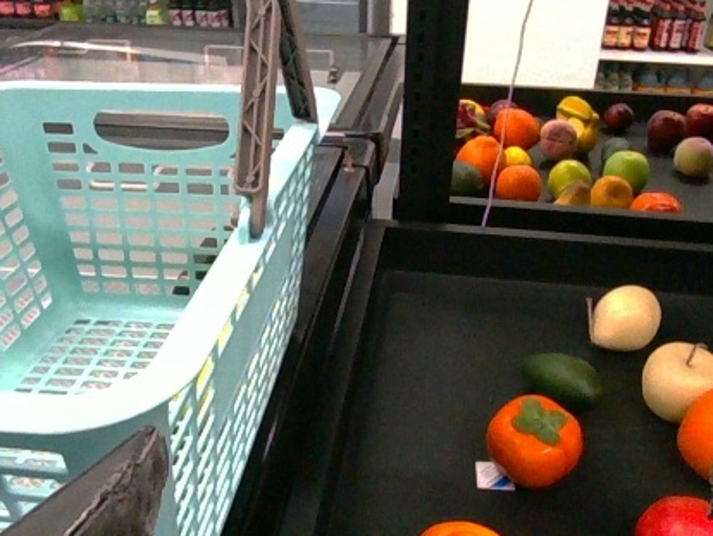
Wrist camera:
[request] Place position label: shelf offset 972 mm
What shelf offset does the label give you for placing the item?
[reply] The label gives a shelf offset of 972 mm.
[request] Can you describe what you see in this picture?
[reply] A light teal plastic shopping basket sits beside a black display tray holding a few fruits, with more fruit and shelves of bottles in the background.
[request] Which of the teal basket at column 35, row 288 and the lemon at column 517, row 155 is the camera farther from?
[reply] lemon
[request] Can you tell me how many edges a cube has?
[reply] A cube has 12 edges.
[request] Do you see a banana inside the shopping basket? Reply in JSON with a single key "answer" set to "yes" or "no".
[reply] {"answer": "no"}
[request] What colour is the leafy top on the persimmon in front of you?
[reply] Green
